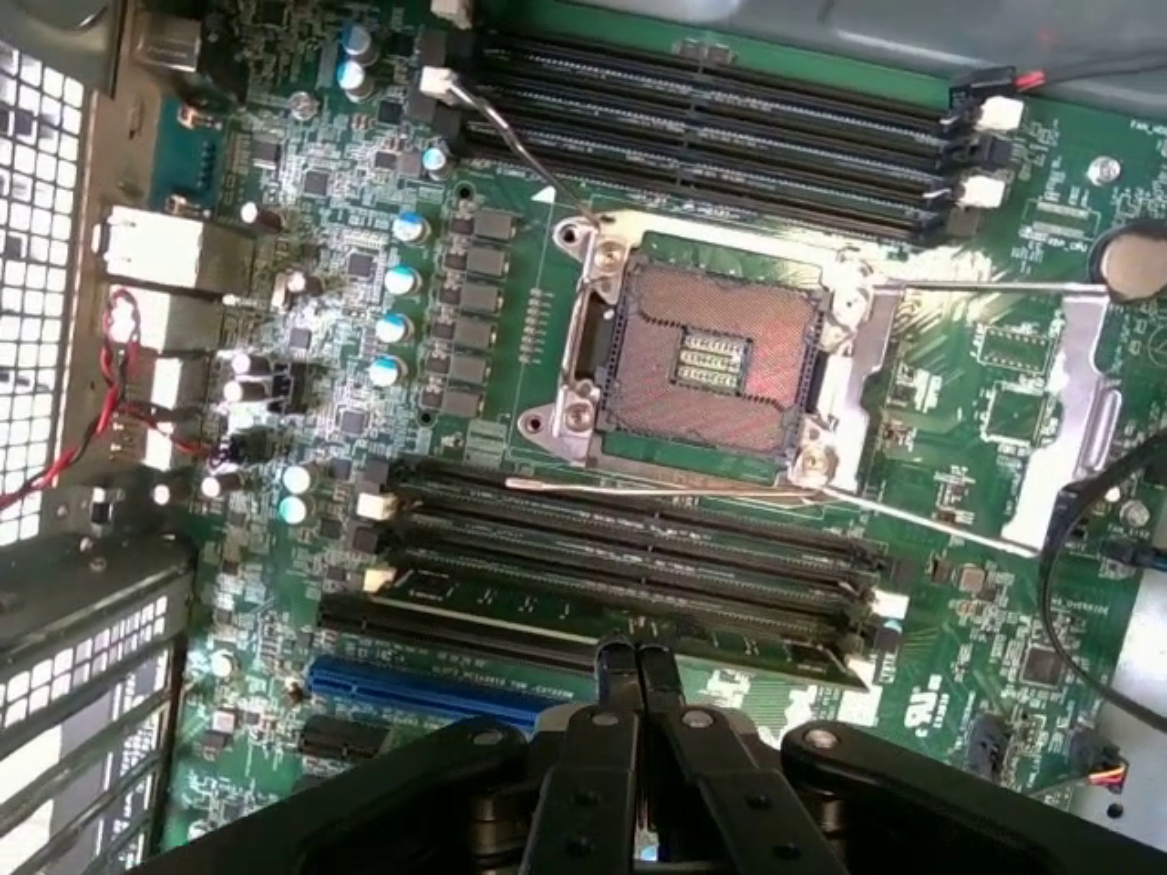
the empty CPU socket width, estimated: 58 mm
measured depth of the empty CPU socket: 209 mm
